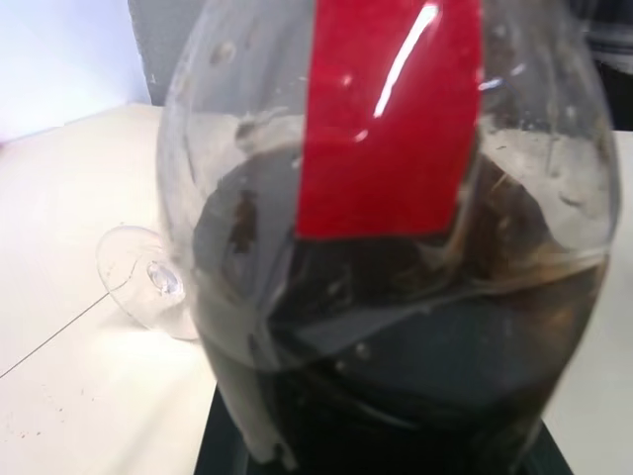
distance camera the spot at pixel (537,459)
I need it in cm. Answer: 6.8 cm
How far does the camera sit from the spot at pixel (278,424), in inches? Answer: 3.6 in
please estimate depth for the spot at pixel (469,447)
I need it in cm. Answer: 7.1 cm
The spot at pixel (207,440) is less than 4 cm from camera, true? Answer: no
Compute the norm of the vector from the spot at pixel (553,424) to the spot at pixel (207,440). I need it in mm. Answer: 162 mm
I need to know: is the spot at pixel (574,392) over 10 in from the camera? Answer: no
